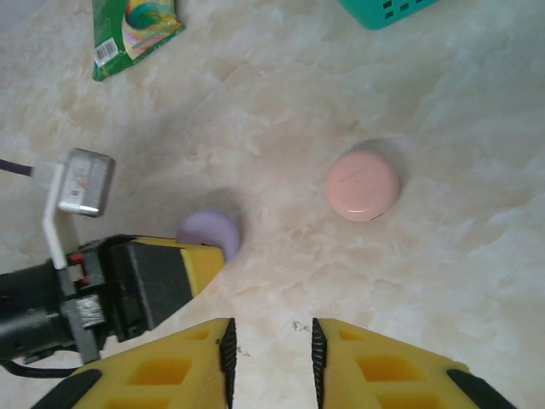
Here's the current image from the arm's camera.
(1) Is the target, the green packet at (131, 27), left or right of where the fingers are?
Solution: left
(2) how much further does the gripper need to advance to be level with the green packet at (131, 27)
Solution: 34.7 centimeters
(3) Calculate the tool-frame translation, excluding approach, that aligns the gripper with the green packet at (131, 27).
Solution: left 15.5 centimeters, up 9.2 centimeters
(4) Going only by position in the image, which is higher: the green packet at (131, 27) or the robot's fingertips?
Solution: the green packet at (131, 27)
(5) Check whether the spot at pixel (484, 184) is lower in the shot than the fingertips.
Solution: no
